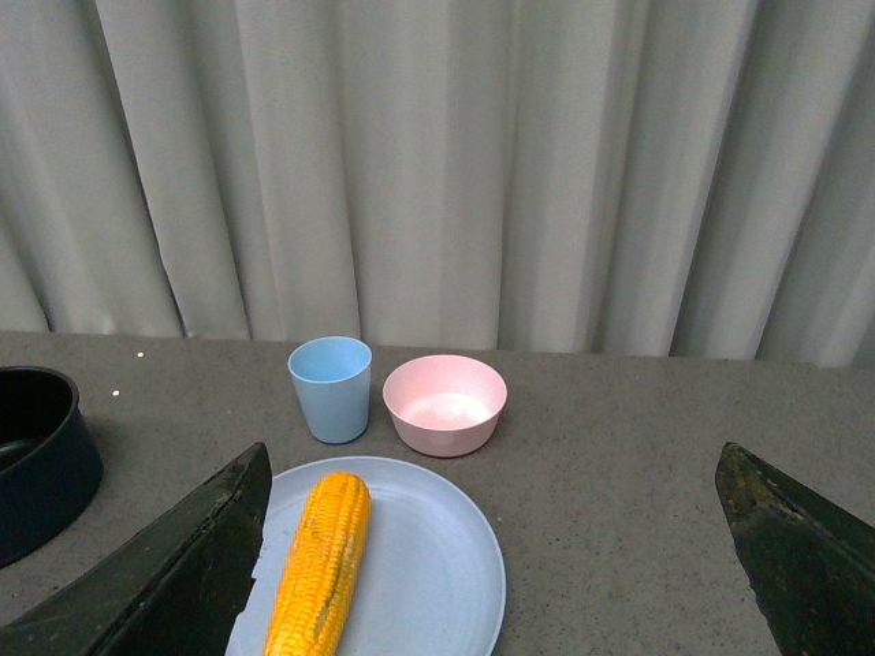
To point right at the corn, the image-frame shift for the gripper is down.
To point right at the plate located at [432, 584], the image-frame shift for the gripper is down.
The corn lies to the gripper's left.
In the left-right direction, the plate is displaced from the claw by 1.3 centimetres to the left.
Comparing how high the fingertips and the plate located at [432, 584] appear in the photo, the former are higher.
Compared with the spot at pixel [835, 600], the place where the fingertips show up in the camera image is higher.
